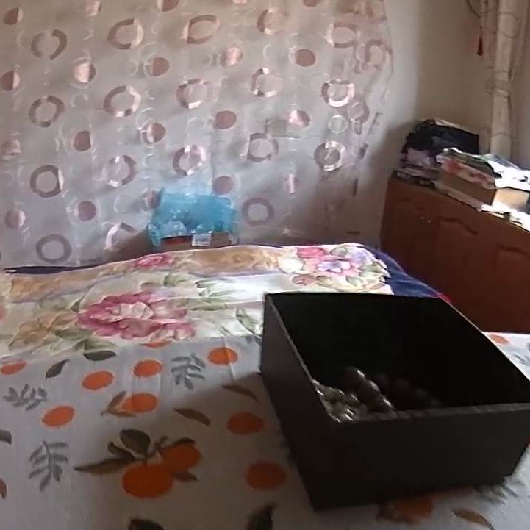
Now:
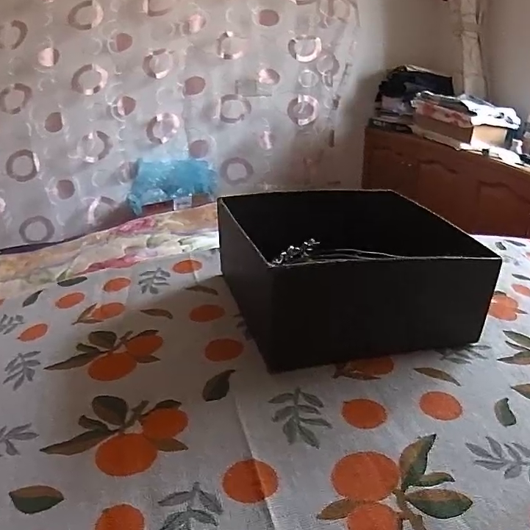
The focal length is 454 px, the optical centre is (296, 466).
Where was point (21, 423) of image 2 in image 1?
out of view
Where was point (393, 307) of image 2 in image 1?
[443, 455]
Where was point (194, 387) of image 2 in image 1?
[236, 520]
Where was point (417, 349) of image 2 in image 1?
[456, 486]
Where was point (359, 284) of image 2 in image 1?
[415, 435]
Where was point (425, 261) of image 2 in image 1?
[482, 413]
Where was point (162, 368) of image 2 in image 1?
[201, 491]
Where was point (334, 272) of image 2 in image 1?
[395, 425]
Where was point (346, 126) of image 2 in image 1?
[370, 175]
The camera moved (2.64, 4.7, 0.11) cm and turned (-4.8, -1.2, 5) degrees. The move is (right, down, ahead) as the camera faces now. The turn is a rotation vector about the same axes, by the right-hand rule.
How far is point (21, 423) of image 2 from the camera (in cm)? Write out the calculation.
Same point in image 1: out of view, so can't triangulate
Depth by eye ≈ 19.0 cm
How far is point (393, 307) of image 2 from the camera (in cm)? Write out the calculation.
Same point in image 1: (443, 455)
Lens distortion: too large to triangulate
Depth by eye ≈ 20.5 cm
